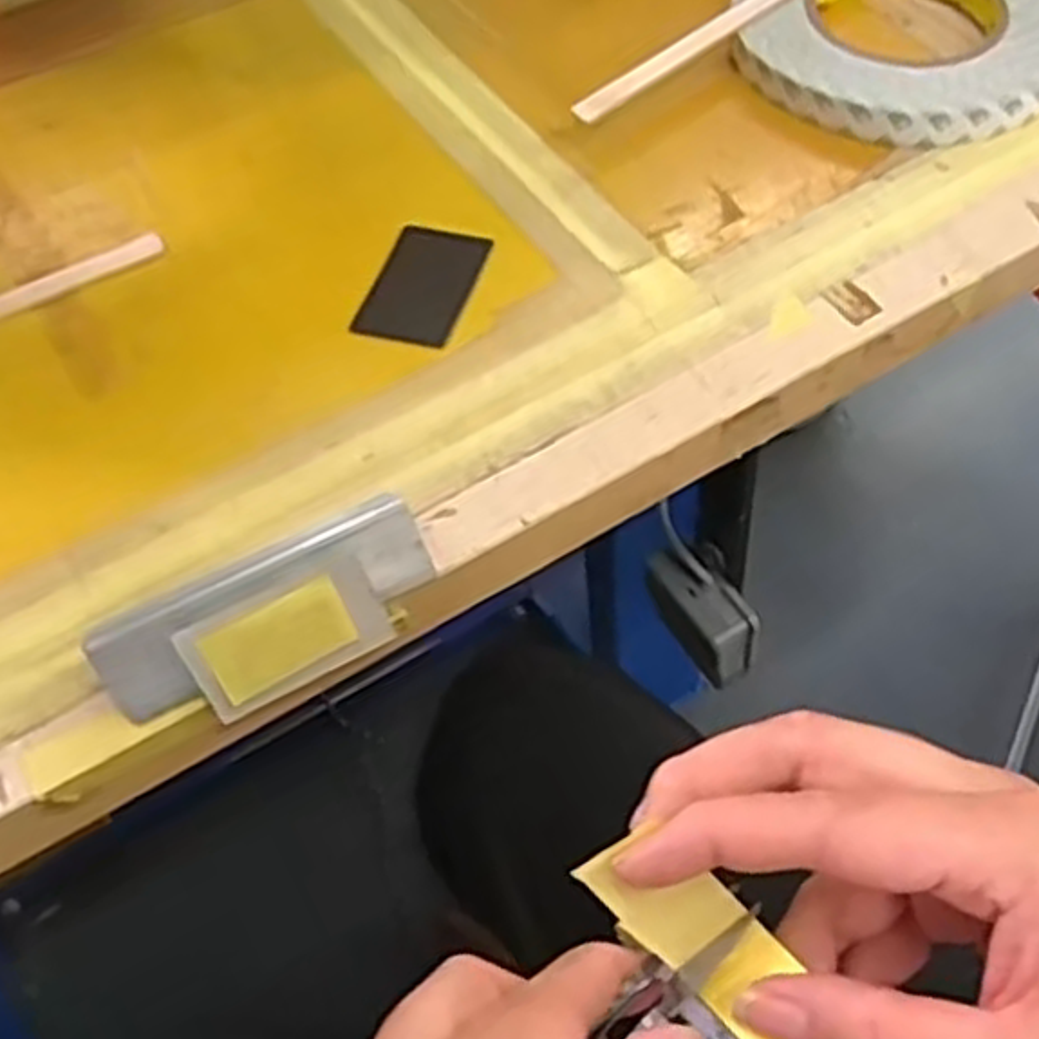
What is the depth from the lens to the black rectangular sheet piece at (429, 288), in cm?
41.9
